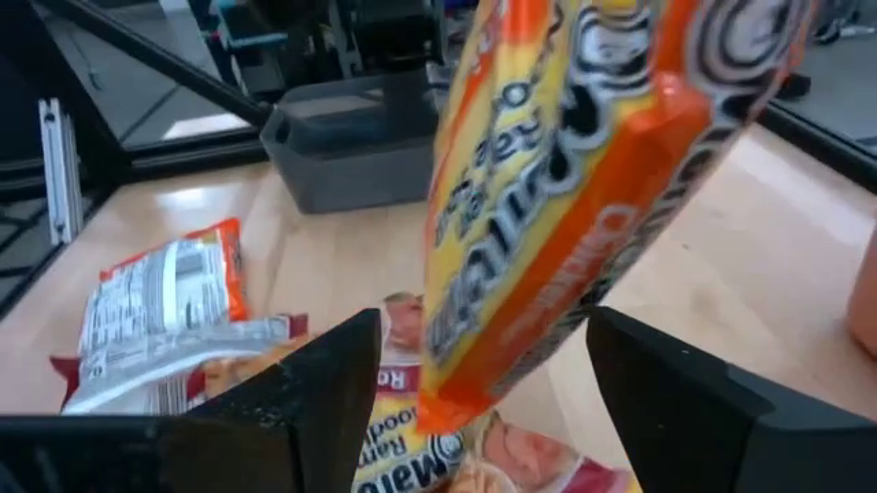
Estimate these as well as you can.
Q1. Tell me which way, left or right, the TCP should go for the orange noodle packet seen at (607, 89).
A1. From what I can see, right.

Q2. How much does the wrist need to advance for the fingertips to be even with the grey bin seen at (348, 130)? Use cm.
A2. Approximately 40.6 centimetres.

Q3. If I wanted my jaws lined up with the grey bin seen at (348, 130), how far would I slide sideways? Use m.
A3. It comes to 0.113 metres left.

